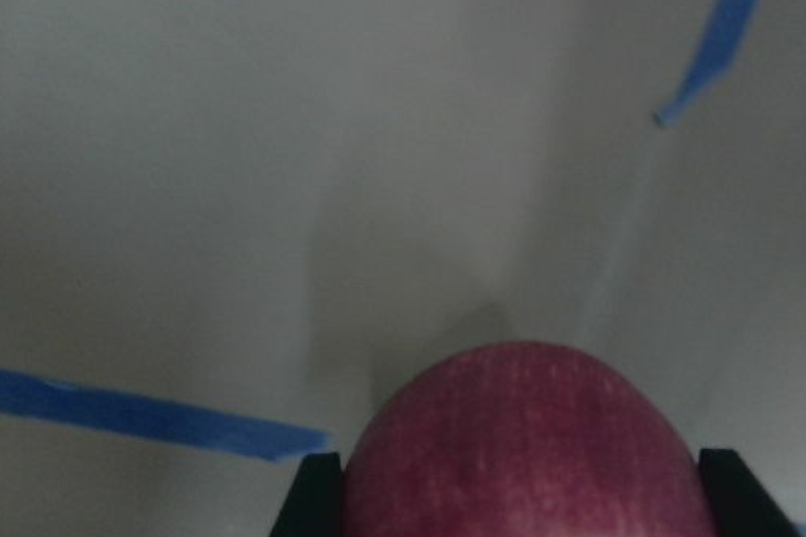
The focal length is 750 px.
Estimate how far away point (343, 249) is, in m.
0.169
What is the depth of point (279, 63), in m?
0.155
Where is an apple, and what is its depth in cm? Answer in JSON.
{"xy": [516, 475], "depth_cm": 12.0}
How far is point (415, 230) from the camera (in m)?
0.171
